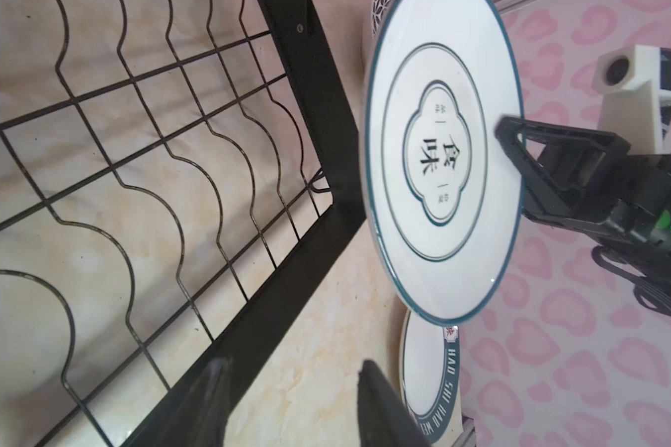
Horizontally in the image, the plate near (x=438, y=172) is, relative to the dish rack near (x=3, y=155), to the right.
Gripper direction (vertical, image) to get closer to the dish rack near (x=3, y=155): up.
